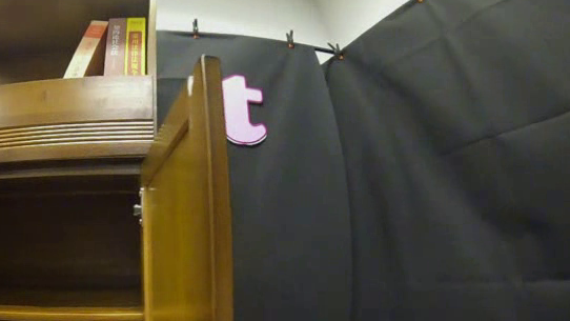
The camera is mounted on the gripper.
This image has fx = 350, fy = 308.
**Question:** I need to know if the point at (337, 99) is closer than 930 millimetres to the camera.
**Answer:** Nope

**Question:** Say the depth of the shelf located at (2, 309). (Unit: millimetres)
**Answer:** The camera is 307 millimetres from the shelf located at (2, 309).

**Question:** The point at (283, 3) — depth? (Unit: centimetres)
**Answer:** Around 236.5 centimetres.

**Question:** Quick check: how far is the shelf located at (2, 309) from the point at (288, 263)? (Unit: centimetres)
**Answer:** Roughly 85.7 centimetres.

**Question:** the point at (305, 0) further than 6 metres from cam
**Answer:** Nope

